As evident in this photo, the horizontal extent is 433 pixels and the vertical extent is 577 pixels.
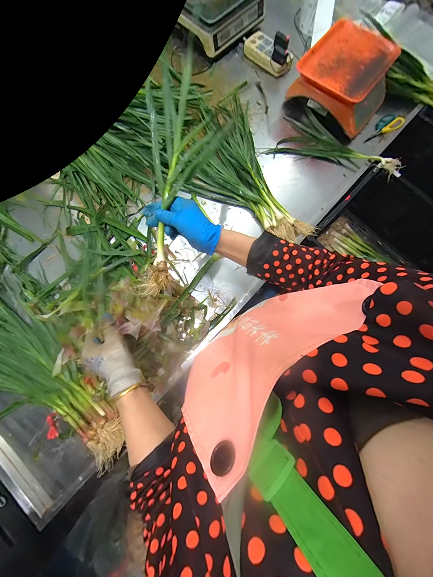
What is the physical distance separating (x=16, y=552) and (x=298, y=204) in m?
1.119

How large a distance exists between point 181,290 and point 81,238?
354 mm

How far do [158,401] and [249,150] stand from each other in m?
0.787

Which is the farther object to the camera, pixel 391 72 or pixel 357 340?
pixel 391 72

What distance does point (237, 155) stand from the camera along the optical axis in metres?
0.644

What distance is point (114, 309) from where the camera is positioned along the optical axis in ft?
1.621

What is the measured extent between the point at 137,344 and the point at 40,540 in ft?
1.592

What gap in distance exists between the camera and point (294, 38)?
2.743ft

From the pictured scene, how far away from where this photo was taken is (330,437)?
0.127 metres

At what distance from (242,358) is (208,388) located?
67 millimetres

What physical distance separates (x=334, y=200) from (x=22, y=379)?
107.3 centimetres

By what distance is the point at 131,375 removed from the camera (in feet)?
1.186

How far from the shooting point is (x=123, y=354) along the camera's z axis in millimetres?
374

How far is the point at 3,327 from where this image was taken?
1.823 feet

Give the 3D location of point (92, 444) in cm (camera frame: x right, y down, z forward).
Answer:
(-30.3, 38.1, 49.2)

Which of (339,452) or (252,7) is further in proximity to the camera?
(252,7)

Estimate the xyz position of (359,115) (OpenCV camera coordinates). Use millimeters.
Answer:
(474, -574, 669)

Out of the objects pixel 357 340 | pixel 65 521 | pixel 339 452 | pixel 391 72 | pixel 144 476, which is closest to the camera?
pixel 339 452

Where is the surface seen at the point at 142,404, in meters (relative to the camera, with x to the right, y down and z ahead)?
(-0.126, 0.198, 0.344)

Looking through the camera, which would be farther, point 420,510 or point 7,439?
point 7,439

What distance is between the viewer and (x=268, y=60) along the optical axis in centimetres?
73.9

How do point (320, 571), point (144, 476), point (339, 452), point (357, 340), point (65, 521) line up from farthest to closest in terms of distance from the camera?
point (65, 521)
point (144, 476)
point (357, 340)
point (339, 452)
point (320, 571)

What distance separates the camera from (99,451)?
485mm
